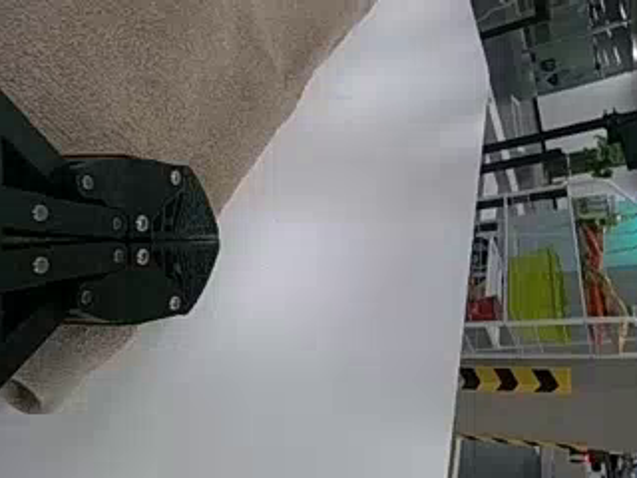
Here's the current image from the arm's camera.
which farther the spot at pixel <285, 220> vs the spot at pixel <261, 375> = The spot at pixel <285, 220>
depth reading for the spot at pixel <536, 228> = 208 cm
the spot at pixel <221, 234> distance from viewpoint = 27 cm
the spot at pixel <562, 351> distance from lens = 166 cm
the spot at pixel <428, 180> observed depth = 57 cm
